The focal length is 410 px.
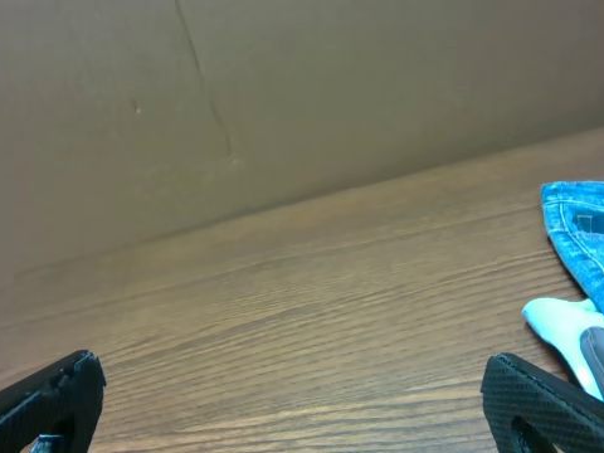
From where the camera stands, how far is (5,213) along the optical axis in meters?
0.621

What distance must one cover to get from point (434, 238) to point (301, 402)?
0.776 feet

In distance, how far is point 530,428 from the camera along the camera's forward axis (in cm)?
8.1

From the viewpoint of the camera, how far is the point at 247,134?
1.888 ft

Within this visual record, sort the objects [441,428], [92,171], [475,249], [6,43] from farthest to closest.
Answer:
[92,171] → [6,43] → [475,249] → [441,428]

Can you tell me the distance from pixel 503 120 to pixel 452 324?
1.261 ft

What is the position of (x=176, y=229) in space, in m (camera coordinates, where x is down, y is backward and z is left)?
(0.005, -0.654, 0.202)

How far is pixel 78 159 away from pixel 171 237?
0.576 ft

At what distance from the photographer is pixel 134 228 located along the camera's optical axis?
0.648 m

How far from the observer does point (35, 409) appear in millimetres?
70

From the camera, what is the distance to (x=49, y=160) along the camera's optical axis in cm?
57.6

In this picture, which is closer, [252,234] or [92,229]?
[252,234]

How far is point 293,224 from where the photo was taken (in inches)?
22.36

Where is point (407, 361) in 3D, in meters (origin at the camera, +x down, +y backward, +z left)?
(0.104, -0.315, -0.080)

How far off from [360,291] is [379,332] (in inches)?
2.47

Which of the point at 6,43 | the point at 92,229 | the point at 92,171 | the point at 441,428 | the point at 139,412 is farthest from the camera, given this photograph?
the point at 92,229

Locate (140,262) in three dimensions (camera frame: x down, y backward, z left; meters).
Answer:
(0.053, -0.597, 0.239)

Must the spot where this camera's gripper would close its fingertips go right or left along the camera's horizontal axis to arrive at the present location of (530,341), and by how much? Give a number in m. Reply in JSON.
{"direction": "right", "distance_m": 0.170}

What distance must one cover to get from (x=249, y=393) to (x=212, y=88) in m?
0.387

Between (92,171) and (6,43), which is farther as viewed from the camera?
(92,171)

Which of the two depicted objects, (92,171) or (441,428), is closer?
(441,428)

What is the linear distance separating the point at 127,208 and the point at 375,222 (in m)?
0.381

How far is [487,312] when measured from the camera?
0.337 meters

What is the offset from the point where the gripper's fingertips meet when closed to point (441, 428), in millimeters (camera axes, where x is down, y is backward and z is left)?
(95, -167, -91)

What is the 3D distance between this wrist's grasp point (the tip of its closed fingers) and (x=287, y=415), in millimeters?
230

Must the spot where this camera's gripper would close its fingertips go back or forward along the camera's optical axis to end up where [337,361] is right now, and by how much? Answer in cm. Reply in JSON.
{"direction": "forward", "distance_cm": 23.7}

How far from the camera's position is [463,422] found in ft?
0.858
